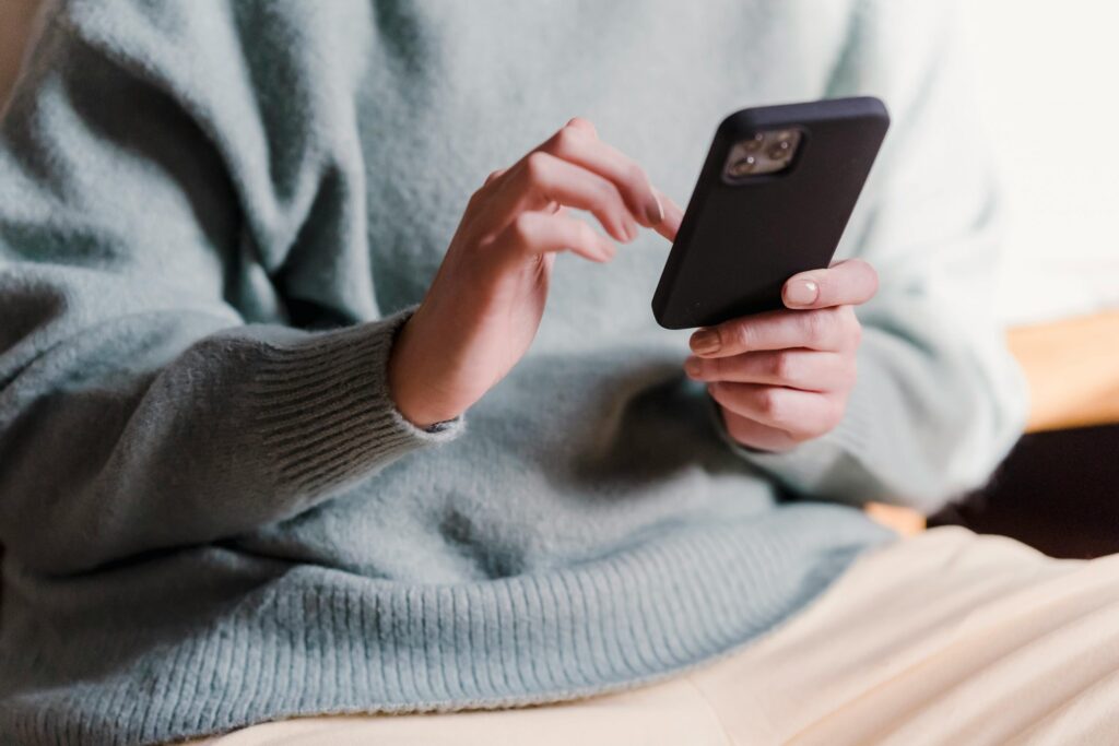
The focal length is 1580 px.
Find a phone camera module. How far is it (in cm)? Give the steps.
Position in the image: (762, 154)
Opposite edges: (723, 173), (801, 137)
Size in pixels = sqrt((801 - 723)^2 + (173 - 137)^2) = 86 px
True size: about 3.6 cm
Distance from the camera = focal length * true size / size in pixels = 1580 * 3.6 / 86 = 66.1 cm
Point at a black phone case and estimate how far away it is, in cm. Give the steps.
Position in the image: (769, 212)
Opposite edges: (663, 326), (872, 97)
Size in pixels = sqrt((872 - 663)^2 + (326 - 97)^2) = 310 px
True size: about 13.7 cm
Distance from the camera = focal length * true size / size in pixels = 1580 * 13.7 / 310 = 69.8 cm
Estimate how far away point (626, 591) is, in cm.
83.8
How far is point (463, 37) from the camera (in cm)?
85.3
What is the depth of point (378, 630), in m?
0.797
